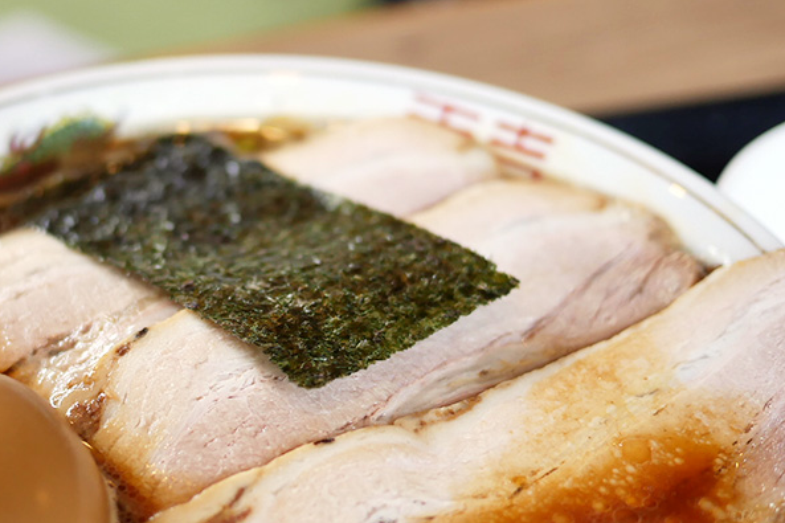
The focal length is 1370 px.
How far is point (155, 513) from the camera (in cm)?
20.6
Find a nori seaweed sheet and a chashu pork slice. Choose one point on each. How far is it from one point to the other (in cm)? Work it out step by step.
Nori seaweed sheet: at (272, 258), depth ≈ 24.0 cm
Chashu pork slice: at (8, 303), depth ≈ 23.4 cm
Difference in the image plane ≈ 4.6 cm
Depth difference = 24.0 - 23.4 = 0.6 cm
Straight-line distance = √(difference in the image plane² + depth difference²) = √(4.6² + 0.6²) = 4.6 cm
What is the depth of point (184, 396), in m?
0.216
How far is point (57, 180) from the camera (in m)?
0.269
